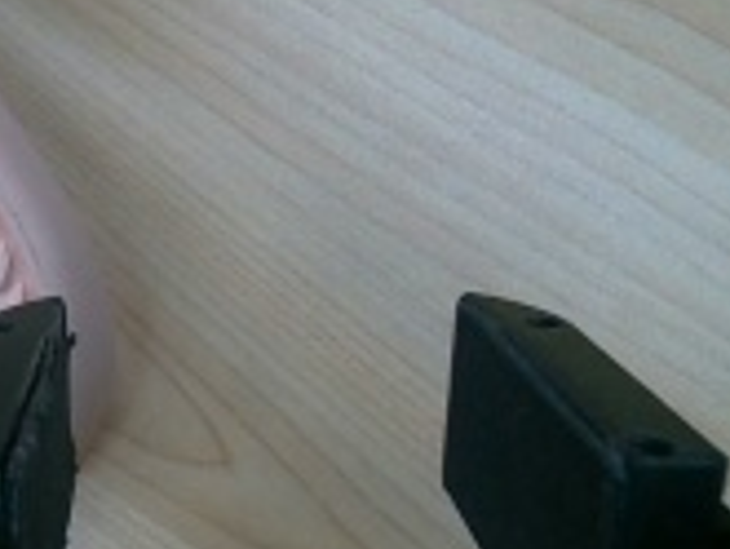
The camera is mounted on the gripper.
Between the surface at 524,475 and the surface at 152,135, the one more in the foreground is the surface at 524,475.
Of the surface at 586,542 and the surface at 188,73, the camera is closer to the surface at 586,542.
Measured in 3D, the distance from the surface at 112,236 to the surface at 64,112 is 2.8cm.
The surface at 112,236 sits 18.8cm from the camera.
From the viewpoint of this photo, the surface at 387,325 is 19.3cm away.
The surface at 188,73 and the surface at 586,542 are 14.3cm apart.
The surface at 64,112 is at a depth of 19.1cm.
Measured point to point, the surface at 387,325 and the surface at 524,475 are 10.2cm apart.
